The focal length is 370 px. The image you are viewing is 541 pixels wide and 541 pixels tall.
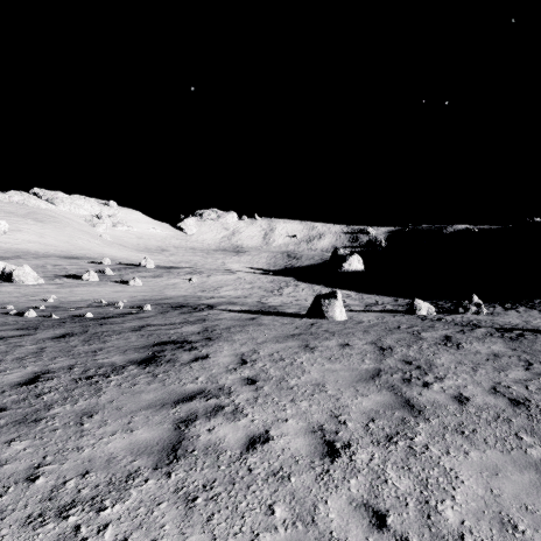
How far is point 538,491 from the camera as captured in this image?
13.4 ft

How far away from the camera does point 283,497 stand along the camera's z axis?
402 centimetres

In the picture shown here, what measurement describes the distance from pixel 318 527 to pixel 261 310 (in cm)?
1515

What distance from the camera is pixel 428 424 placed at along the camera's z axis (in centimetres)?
574

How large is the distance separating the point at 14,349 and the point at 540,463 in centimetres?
1120

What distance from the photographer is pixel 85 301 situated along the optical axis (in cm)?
1992

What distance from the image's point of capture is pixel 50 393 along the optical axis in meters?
6.80

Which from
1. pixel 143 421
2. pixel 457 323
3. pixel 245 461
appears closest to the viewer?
pixel 245 461

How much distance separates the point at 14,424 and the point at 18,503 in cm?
202

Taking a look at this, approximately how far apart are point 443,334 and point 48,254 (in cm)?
5614

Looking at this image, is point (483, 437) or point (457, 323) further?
point (457, 323)

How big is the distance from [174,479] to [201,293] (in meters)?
24.9

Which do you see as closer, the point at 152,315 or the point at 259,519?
the point at 259,519

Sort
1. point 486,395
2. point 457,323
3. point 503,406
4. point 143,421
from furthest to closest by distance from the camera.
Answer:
point 457,323 > point 486,395 > point 503,406 > point 143,421

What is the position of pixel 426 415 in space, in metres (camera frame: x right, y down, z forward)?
(2.70, 2.53, 6.07)

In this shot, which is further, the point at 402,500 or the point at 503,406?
the point at 503,406

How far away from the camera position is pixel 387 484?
426cm

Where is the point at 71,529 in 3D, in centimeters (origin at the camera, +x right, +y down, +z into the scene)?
(-185, 246, 356)

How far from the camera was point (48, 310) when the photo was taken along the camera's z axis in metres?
16.3

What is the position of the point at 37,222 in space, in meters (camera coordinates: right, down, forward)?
(-46.62, -9.29, 81.21)

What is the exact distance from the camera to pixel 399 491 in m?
4.13

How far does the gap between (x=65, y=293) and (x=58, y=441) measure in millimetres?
19817

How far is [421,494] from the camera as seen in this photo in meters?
4.08
